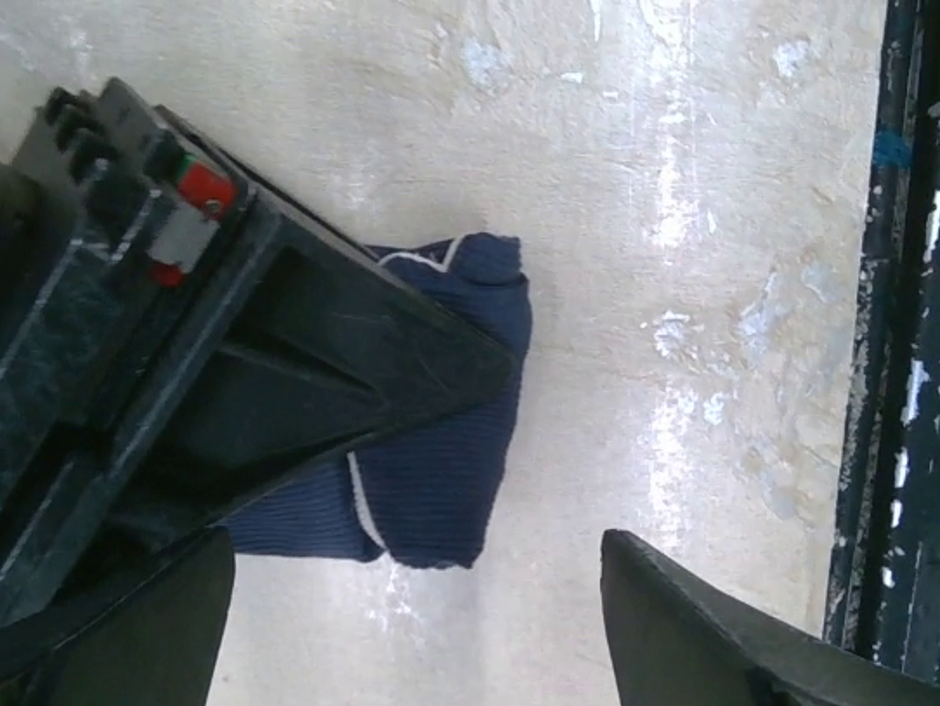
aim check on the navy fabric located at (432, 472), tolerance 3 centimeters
yep
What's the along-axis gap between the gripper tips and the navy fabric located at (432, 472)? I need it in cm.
3.0 centimeters
